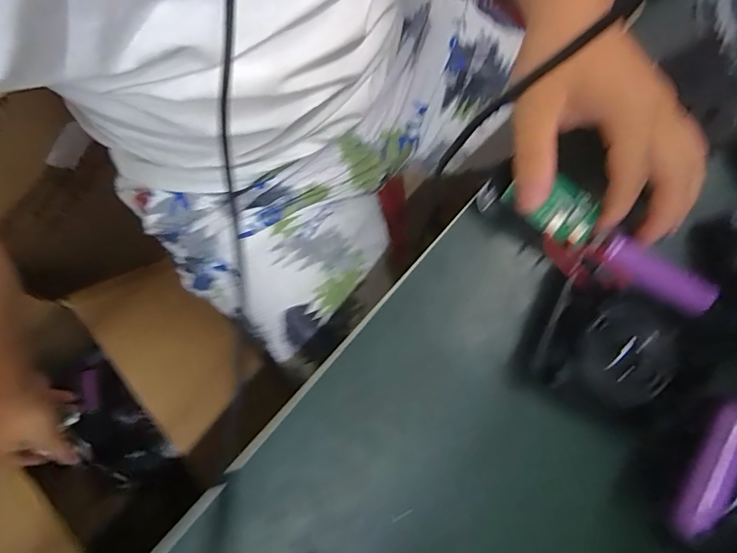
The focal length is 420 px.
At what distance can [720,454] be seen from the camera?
0.682 ft

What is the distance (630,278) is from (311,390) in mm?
199

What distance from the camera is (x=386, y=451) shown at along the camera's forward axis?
0.254 meters

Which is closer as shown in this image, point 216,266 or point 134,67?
point 134,67

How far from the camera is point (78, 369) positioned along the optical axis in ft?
3.007

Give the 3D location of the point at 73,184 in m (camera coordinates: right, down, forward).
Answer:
(-0.459, -0.146, 0.673)

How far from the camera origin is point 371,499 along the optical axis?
249 millimetres

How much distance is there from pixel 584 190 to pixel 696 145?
0.209ft

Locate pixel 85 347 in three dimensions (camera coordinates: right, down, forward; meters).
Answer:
(-0.605, 0.149, 0.945)

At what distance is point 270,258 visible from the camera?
0.432 m

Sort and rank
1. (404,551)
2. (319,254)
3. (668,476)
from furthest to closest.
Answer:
(319,254) > (404,551) > (668,476)

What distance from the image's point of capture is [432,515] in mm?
248

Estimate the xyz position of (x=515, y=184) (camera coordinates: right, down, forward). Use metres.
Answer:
(0.088, -0.055, 0.246)

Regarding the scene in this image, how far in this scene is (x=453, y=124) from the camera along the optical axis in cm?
49.4

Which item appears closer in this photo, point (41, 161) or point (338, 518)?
point (338, 518)

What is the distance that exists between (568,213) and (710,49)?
0.177 m

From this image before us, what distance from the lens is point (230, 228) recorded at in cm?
43.4

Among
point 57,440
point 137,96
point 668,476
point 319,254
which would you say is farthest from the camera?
point 57,440

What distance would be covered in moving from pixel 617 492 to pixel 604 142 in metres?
0.195

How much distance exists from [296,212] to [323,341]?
0.448 ft

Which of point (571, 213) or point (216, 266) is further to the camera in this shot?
point (216, 266)

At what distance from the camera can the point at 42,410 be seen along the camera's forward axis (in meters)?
0.507

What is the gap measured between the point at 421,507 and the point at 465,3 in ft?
1.639
